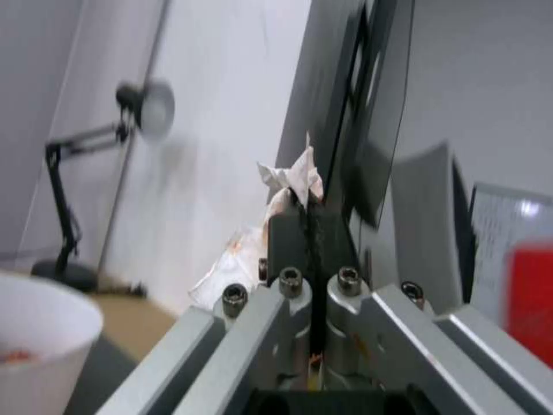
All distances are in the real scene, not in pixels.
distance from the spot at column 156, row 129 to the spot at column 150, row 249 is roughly 30.8 centimetres
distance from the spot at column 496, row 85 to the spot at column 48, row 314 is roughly 315.6 centimetres
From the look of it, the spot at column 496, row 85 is 242.2 centimetres from the camera.
